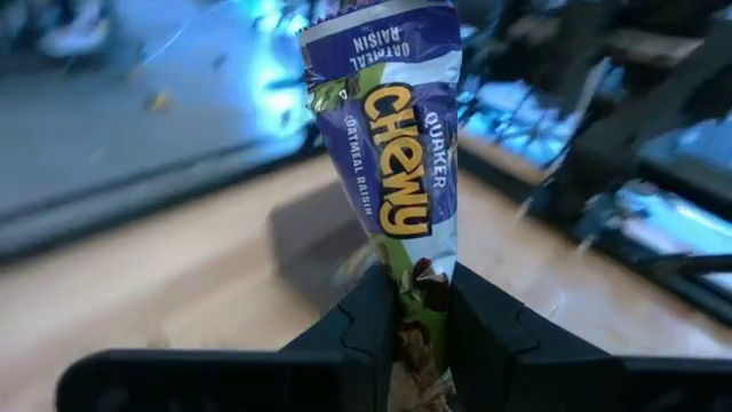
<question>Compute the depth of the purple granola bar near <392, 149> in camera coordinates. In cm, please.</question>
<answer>The purple granola bar near <392, 149> has a depth from the camera of 8.4 cm.</answer>
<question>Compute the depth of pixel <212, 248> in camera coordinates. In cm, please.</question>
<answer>Pixel <212, 248> has a depth from the camera of 45.4 cm.</answer>
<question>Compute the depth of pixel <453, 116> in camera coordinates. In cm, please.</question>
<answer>Pixel <453, 116> has a depth from the camera of 8.3 cm.</answer>
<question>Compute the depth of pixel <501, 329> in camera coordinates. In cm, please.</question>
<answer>Pixel <501, 329> has a depth from the camera of 6.4 cm.</answer>
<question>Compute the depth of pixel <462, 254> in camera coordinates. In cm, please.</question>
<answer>Pixel <462, 254> has a depth from the camera of 53.9 cm.</answer>
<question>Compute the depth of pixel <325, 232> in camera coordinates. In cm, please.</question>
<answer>Pixel <325, 232> has a depth from the camera of 49.5 cm.</answer>
